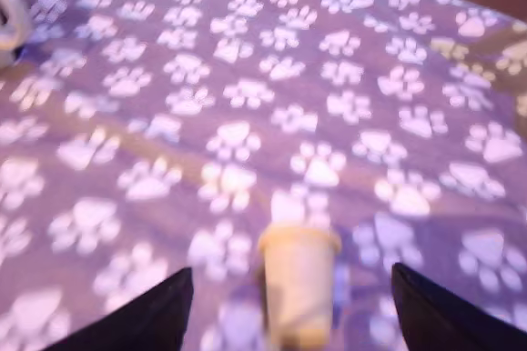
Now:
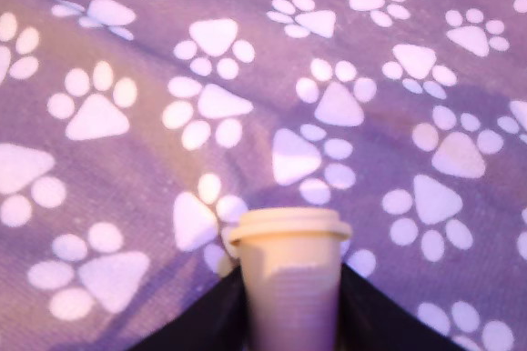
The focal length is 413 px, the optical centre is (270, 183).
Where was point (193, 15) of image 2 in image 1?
[220, 122]
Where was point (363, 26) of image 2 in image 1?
[337, 123]
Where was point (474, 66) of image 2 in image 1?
[421, 144]
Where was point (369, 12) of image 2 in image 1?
[342, 115]
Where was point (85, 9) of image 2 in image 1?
[148, 123]
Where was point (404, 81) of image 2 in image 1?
[368, 156]
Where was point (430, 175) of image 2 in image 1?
[388, 214]
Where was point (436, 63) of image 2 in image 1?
[391, 142]
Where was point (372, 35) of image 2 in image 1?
[344, 127]
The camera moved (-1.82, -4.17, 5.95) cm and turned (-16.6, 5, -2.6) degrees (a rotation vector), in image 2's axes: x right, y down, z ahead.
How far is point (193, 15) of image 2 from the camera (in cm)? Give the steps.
Same point in image 1: (220, 122)
Lens distortion: small
Without the rotation = (220, 122) rotated by (16.6, -5, 2.6) degrees = (182, -15)
Parallax in y = -15 - 15 = -30 px
Pixels from centre = -15 - 183 = -198 px
Depth = (focal length * move down - pixels from centre * move ahead) / parallax = (413 * (-4.17) - (-198) * 5.95) / (-30) = (-1722.21 - (-1178.1)) / (-30) = -544.11 / (-30) = 18.1 cm
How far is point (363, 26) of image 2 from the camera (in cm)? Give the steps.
Same point in image 1: (337, 123)
Lens distortion: small
Without the rotation = (337, 123) rotated by (16.6, -5, 2.6) degrees = (310, -4)
Parallax in x = 310 - 363 = -53 px
Pixels from centre = 310 - 270 = 40 px
Depth = (focal length * move right - pixels from centre * move ahead) / parallax = (413 * (-1.82) - 40 * 5.95) / (-53) = (-751.66 - 238) / (-53) = -989.66 / (-53) = 18.7 cm
